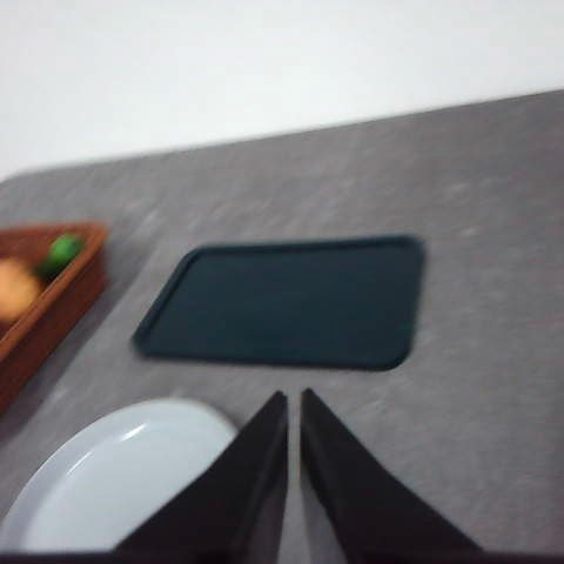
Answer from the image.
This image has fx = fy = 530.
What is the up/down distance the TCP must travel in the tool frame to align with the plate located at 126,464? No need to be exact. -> Down: 21 cm.
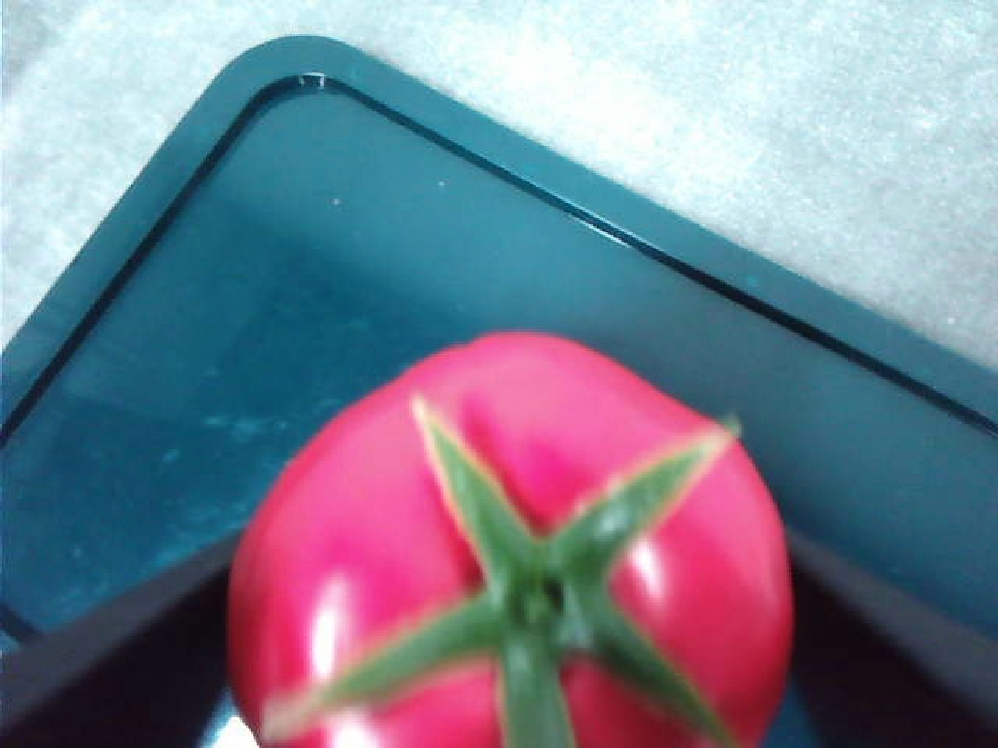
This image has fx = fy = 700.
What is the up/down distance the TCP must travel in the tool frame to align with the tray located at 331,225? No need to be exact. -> Up: 4 cm.
